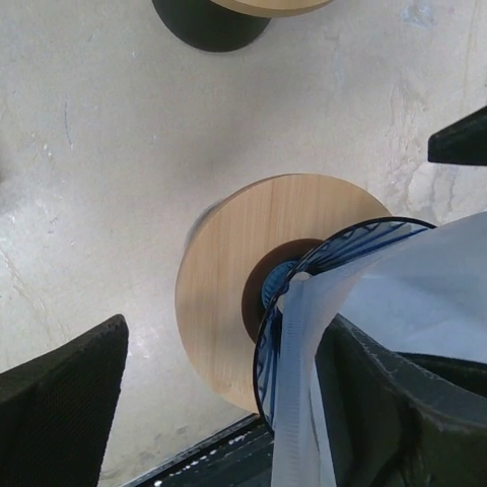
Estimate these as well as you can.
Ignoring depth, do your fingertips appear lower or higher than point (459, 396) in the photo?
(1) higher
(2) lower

1

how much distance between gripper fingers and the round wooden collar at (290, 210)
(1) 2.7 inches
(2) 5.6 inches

1

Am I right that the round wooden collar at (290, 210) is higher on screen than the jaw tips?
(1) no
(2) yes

2

